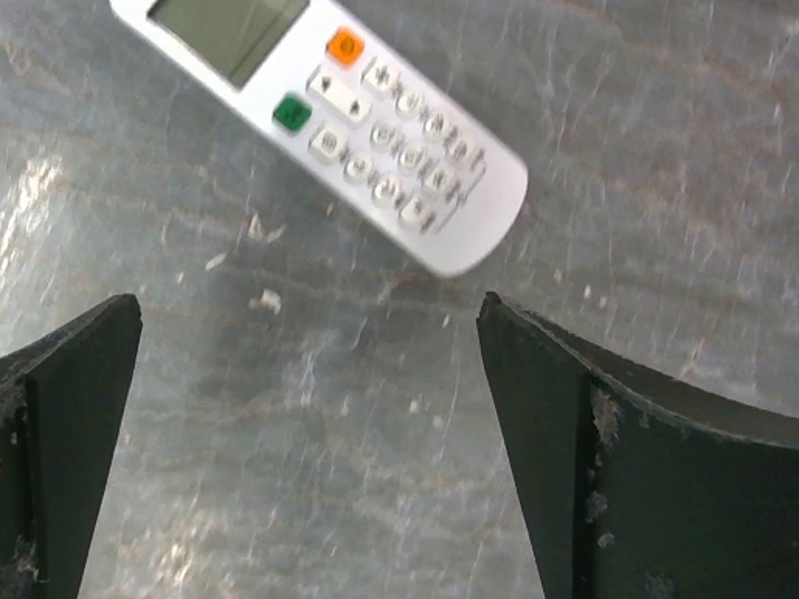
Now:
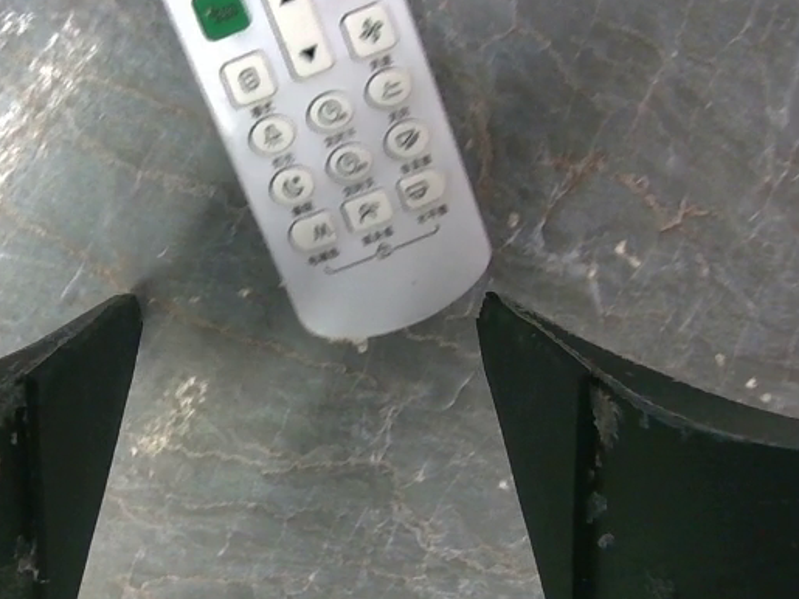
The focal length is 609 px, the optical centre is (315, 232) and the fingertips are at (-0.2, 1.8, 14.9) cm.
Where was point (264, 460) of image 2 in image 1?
[217, 413]
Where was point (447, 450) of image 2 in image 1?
[362, 383]
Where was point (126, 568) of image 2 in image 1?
[117, 529]
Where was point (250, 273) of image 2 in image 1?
[183, 261]
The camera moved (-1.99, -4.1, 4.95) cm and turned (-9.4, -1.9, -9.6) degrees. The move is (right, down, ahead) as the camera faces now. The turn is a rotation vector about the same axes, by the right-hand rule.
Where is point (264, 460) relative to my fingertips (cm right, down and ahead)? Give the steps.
Match in image 1: (217, 413)
Lens distortion: small
Without the rotation = (217, 413) rotated by (9.4, 1.9, 9.6) degrees = (221, 292)
Parallax in y = 292 - 460 = -168 px
Pixels from centre = 292 - 232 = 60 px
Depth = (focal length * move down - pixels from centre * move ahead) / parallax = (609 * (-4.1) - 60 * 4.95) / (-168) = (-2496.9 - 297) / (-168) = -2793.9 / (-168) = 16.6 cm
Right of the camera = (x - centre x) * depth / focal length = (264 - 315) * 16.6 / 609 = -1.4 cm
Down from the camera = (y - centre y) * depth / focal length = (460 - 232) * 16.6 / 609 = 6.2 cm
From the fingertips = (right, down, depth) - fingertips = (-1.4, 6.2, 16.6) - (-0.2, 1.8, 14.9) = (-1.2, 4.4, 1.7) cm
Between the fingers? no
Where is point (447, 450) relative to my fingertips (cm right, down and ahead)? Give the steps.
Match in image 1: (362, 383)
Lens distortion: small
Without the rotation = (362, 383) rotated by (9.4, 1.9, 9.6) degrees = (364, 288)
Parallax in y = 288 - 450 = -162 px
Pixels from centre = 288 - 232 = 56 px
Depth = (focal length * move down - pixels from centre * move ahead) / parallax = (609 * (-4.1) - 56 * 4.95) / (-162) = (-2496.9 - 277.2) / (-162) = -2774.1 / (-162) = 17.1 cm
Right of the camera = (x - centre x) * depth / focal length = (447 - 315) * 17.1 / 609 = 3.7 cm
Down from the camera = (y - centre y) * depth / focal length = (450 - 232) * 17.1 / 609 = 6.1 cm
From the fingertips = (right, down, depth) - fingertips = (3.7, 6.1, 17.1) - (-0.2, 1.8, 14.9) = (3.9, 4.3, 2.2) cm
Between the fingers? no
